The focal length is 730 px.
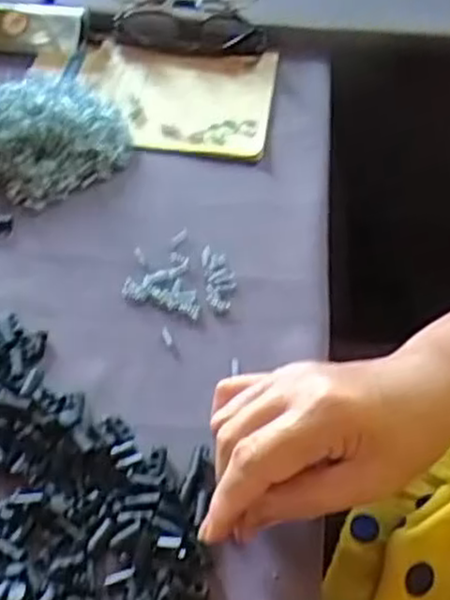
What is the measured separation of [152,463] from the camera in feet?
1.317

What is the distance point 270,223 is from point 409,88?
0.202 meters

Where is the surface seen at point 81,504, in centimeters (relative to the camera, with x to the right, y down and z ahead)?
(-7.5, 10.7, 38.6)

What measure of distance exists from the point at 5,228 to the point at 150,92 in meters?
0.177

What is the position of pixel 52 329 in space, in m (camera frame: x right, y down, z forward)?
(-0.108, 0.018, 0.459)

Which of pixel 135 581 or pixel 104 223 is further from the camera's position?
pixel 104 223

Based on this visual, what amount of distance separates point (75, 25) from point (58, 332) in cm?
31.6

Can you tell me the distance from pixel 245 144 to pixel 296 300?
15.1 centimetres

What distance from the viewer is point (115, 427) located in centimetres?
41.4

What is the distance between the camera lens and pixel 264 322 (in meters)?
0.474

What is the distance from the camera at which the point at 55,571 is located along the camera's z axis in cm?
36.2

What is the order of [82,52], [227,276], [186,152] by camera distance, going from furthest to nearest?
[82,52]
[186,152]
[227,276]

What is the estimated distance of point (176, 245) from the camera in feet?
1.659

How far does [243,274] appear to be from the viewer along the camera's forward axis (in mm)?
492

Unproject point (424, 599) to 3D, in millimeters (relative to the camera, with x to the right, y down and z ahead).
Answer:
(111, 167, 421)

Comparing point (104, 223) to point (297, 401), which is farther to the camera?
point (104, 223)

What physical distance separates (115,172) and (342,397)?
29.2 cm

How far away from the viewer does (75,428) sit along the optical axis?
1.335ft

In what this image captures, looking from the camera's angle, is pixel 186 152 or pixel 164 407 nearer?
pixel 164 407

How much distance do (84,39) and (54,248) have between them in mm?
245

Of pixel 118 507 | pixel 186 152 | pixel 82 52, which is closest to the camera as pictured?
pixel 118 507

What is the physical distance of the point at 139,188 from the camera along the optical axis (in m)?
0.540

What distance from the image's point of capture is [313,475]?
34.6cm
